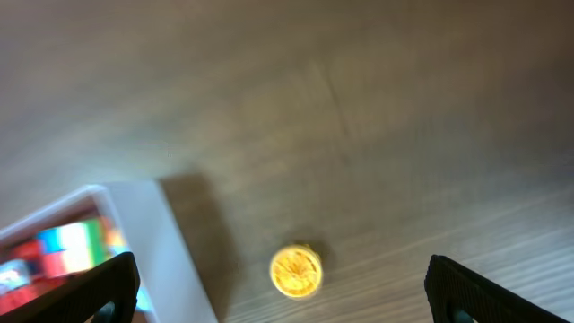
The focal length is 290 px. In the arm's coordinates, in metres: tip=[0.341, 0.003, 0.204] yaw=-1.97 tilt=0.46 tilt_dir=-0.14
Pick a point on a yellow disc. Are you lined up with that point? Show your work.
Yellow disc: pixel (296, 270)
Going straight down, the gripper lands at: (310, 197)
Offset right in the image ≈ -0.012 m
Offset up in the image ≈ -0.071 m
Image right, in the arm's axes = (cos(yaw), sin(yaw)) = (cos(-1.97), sin(-1.97)) = (-0.389, -0.921)
Image up, in the arm's axes = (-sin(yaw), cos(yaw)) = (0.921, -0.389)
Move = offset right × image right + offset up × image up = -0.012 × (-0.389, -0.921) + (-0.071) × (0.921, -0.389) = (-0.061, 0.039) m
New position = tip + move = (0.341, 0.003) + (-0.061, 0.039) = (0.280, 0.042) m
Length of the move = √((-0.061)² + 0.039²) = 0.072 m
Lined up (within 0.02 m)? 0.072 ≥ 0.02, so no
